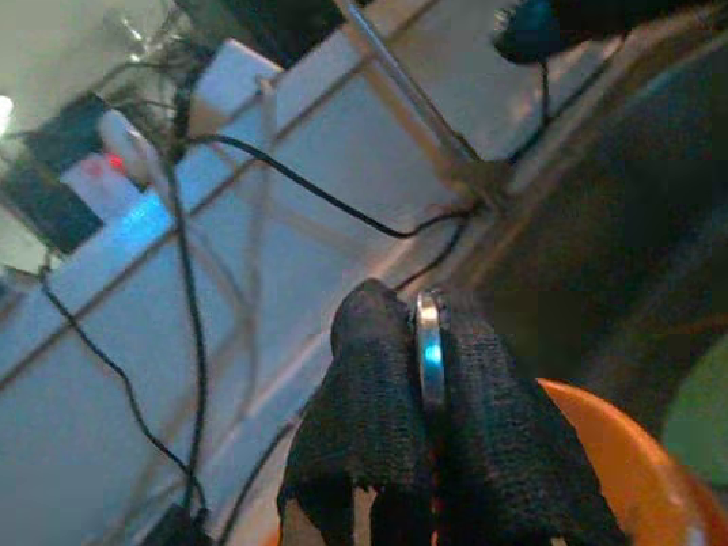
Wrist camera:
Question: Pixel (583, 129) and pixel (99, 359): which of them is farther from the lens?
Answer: Pixel (583, 129).

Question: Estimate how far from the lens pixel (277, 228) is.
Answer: Roughly 50.3 cm.

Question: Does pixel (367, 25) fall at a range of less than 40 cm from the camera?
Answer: no

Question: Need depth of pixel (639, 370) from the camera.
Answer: Pixel (639, 370) sits about 47.4 cm away.

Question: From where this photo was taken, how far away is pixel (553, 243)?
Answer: It's roughly 50.6 cm from the lens.

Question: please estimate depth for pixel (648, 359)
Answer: Somewhere near 47.7 cm.

